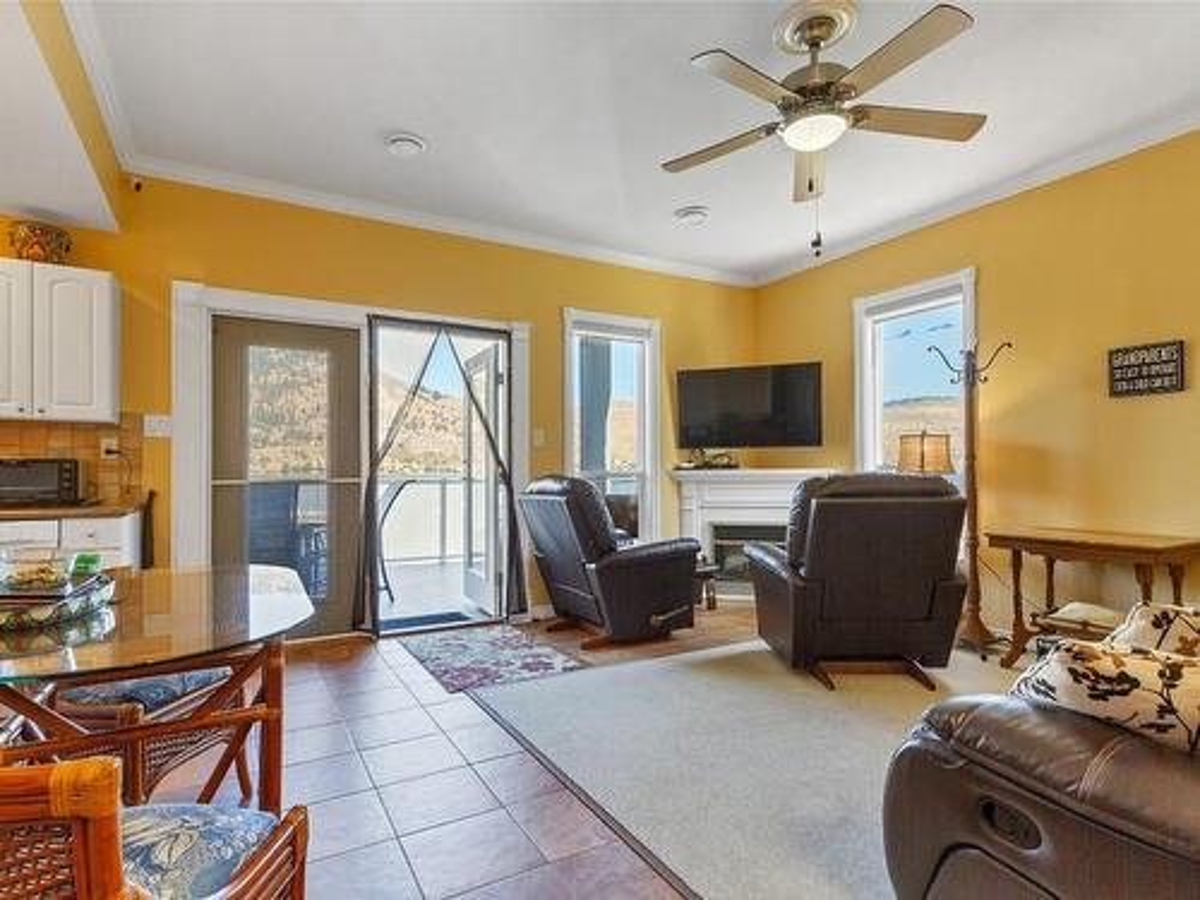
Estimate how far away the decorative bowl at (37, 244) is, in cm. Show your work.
Edge pixels: (9, 236), (72, 247)
Real size ≈ 30.8 cm
Size in pixels = √((72 − 9)² + (247 − 236)²) = 64 px
Focal length ≈ 650 px
Depth = focal length × real size / size in pixels = 650 × 30.8 / 64 = 312.8 cm
